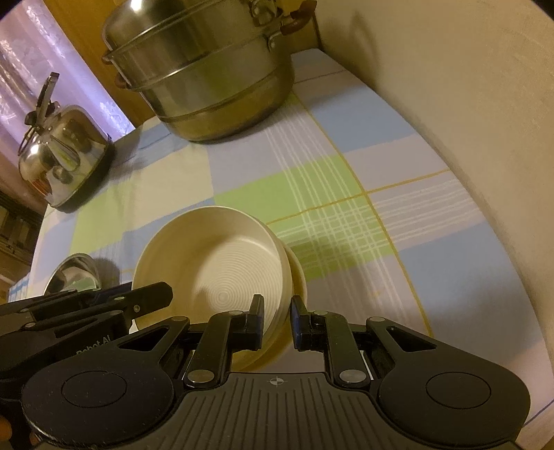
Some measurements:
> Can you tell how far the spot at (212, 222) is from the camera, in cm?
About 17.9 centimetres.
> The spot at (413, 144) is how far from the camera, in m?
0.283 metres, roughly.
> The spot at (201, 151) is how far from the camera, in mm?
Roughly 396 millimetres.
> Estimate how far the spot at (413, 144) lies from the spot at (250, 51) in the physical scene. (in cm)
Around 24.5 centimetres, point to point.
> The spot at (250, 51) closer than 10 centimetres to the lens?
no
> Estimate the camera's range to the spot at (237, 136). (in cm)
Looks like 38.4 centimetres.
